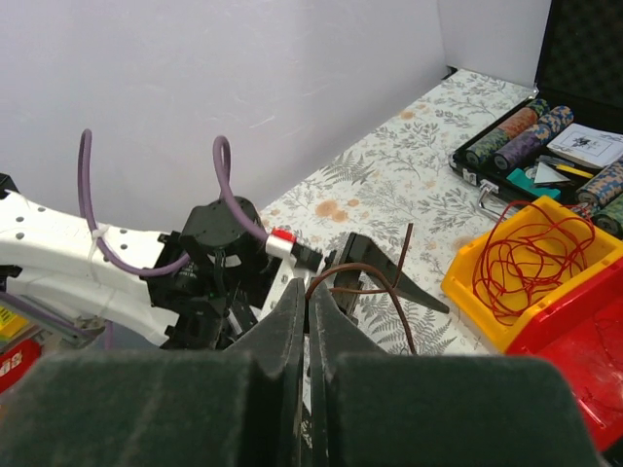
### Is it the case that the point at <553, 111> lies farther from the camera than the point at <220, 276>? Answer yes or no.
yes

### which is deeper the point at <440, 121> or the point at <194, 214>
point at <440, 121>

### I'm trying to figure out if the point at <240, 96> or the point at <534, 237> is closer to the camera. Which?
point at <534, 237>

### What's the camera depth reading for the point at <493, 129> in cm? Number only.
66.8

### Let me check the distance from the point at <240, 96> to the point at <534, 237>. Give it in cm. Number only.
56.4

### Next, the distance between the point at <194, 214> and the point at <553, 111>. Give it in cm. Number only.
62.9

### Taking depth into account, what's the distance between the point at <220, 276> and the point at <493, 129> in cm? Number only.
56.9

